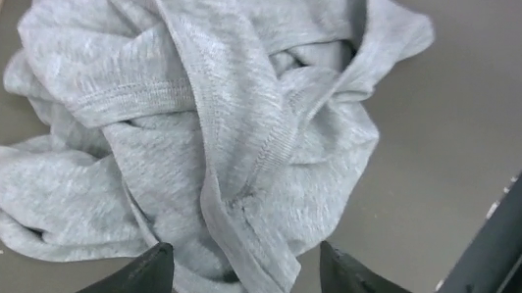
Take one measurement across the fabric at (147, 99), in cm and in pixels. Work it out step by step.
Real size ≈ 20.2 cm
Opposite edges: (13, 57), (364, 168)
Apparent size = sqrt((364 - 13)^2 + (168 - 57)^2) = 368 px
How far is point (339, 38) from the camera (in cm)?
20.0
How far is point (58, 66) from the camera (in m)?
0.172
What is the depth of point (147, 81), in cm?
16.7
